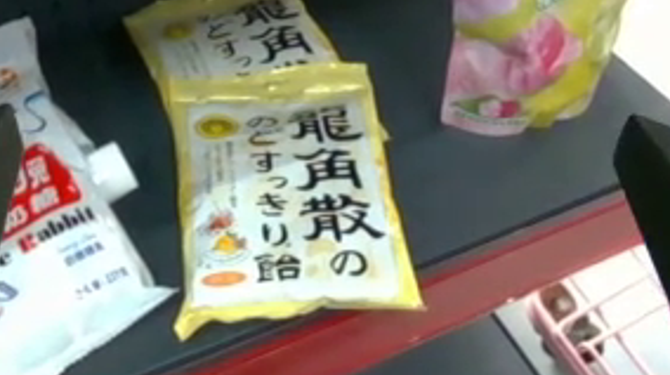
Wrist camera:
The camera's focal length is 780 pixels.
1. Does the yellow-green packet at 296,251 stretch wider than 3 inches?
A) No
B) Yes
B
